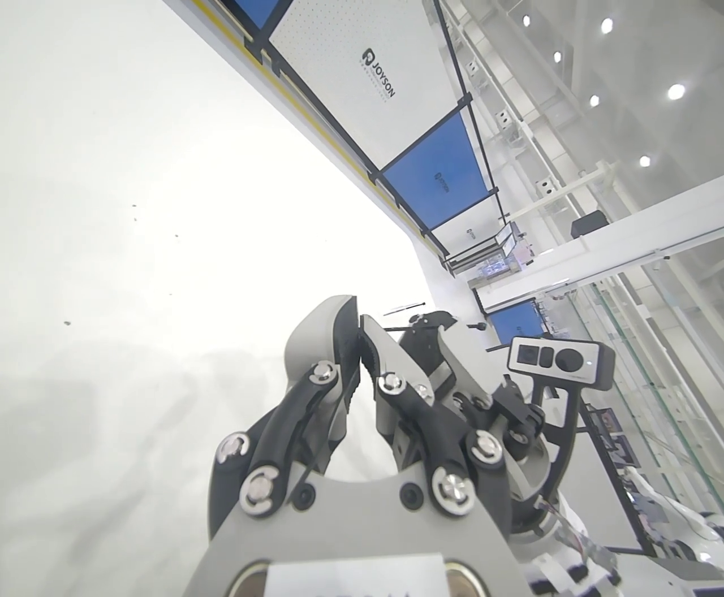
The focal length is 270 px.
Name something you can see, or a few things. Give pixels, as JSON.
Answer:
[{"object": "thin black zip tie", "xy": [396, 327]}]

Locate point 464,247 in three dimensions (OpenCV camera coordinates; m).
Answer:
(1.543, -1.020, 3.760)

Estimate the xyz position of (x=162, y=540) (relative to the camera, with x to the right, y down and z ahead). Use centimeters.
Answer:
(-10.1, 11.4, 12.6)

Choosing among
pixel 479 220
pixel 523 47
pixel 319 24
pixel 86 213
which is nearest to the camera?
pixel 86 213

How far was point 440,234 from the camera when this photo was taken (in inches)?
136.97

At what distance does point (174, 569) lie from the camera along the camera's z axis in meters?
0.125

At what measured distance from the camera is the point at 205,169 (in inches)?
9.44

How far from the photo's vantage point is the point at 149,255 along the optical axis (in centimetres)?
17.4

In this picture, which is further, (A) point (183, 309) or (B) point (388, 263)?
(B) point (388, 263)

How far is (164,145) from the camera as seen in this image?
0.214 meters

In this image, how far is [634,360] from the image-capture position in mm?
4120

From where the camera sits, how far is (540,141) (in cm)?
496.8

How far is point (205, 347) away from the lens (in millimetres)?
181

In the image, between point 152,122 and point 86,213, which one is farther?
point 152,122

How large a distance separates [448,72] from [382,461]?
260.8 cm

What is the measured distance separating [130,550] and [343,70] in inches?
98.90

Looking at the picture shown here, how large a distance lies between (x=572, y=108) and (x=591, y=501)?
6593 millimetres

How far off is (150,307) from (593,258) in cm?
469.8
